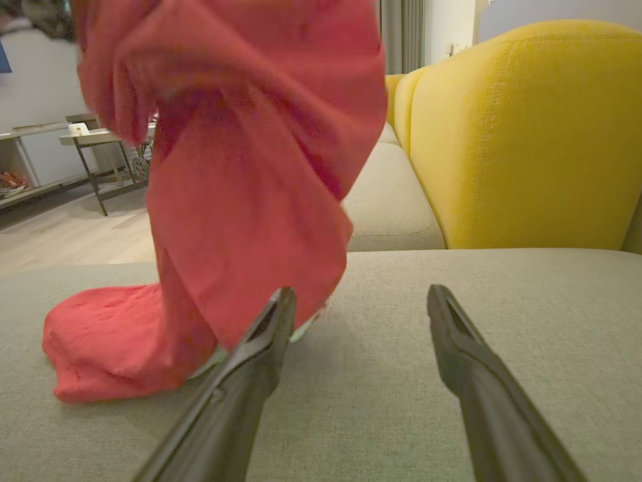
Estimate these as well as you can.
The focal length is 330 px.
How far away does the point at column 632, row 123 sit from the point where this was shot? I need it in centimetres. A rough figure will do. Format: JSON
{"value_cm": 46}
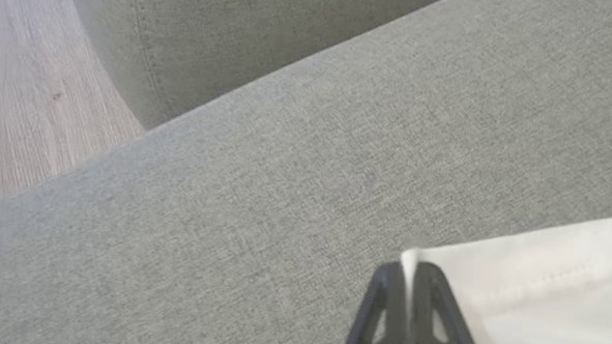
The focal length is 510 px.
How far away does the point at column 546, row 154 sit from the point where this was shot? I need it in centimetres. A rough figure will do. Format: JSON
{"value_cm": 16}
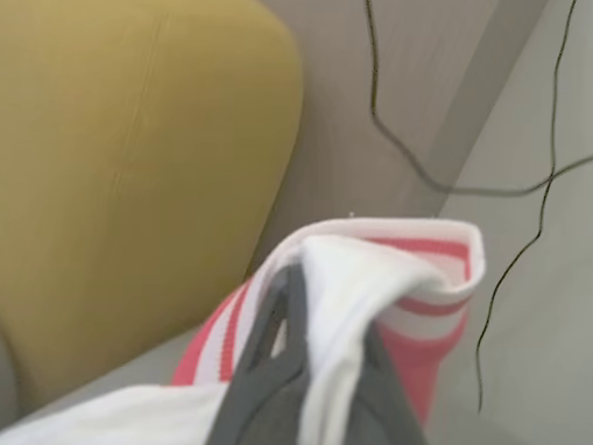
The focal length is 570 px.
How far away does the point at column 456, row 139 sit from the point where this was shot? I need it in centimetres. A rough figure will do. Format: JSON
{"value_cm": 75}
